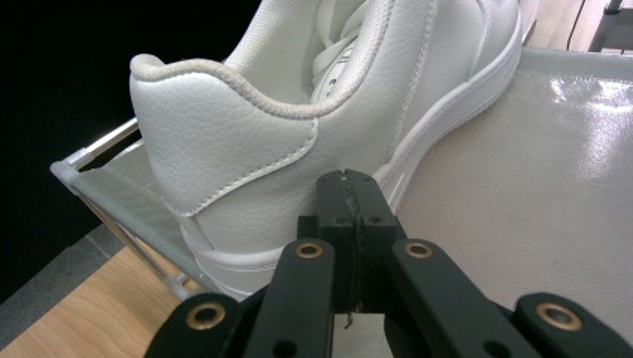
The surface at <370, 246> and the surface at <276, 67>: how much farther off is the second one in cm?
8.9
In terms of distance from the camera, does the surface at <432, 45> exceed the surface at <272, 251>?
Yes
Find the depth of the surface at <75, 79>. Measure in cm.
93.2
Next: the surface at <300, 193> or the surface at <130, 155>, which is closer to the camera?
surface at <300, 193>
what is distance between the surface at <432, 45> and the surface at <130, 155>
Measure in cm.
22.1
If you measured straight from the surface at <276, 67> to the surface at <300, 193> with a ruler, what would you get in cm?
9.4
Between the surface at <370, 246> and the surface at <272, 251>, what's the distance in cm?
4.0
